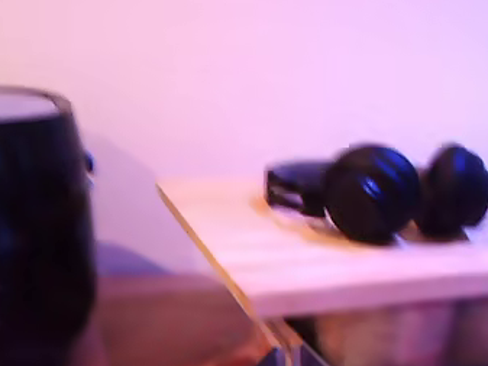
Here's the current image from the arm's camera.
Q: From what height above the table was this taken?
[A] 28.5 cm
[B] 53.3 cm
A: A
